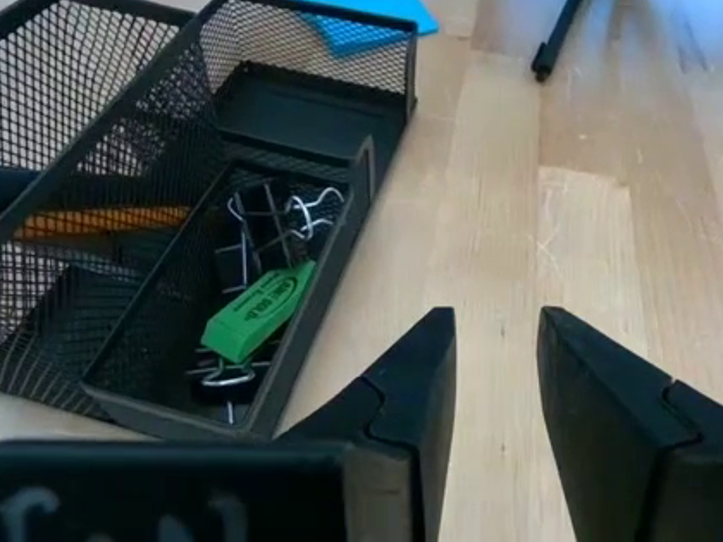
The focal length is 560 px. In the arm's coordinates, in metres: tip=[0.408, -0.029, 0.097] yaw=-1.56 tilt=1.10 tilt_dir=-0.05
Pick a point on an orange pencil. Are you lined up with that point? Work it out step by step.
Orange pencil: at (50, 222)
Going straight down, the gripper lands at: (428, 503)
Error right in the image ≈ -0.103 m
Error up in the image ≈ 0.035 m
Image right, in the arm's axes = (cos(yaw), sin(yaw)) = (cos(-1.56), sin(-1.56)) = (0.011, -1.000)
Image up, in the arm's axes = (-sin(yaw), cos(yaw)) = (1.000, 0.011)
Move = error right × image right + error up × image up = -0.103 × (0.011, -1.000) + 0.035 × (1.000, 0.011) = (0.034, 0.103) m
Goal = tip + move = (0.408, -0.029) + (0.034, 0.103) = (0.442, 0.074) m
Distance to move = √(0.034² + 0.103²) = 0.108 m
Lined up (within 0.02 m)? 0.108 ≥ 0.02, so no
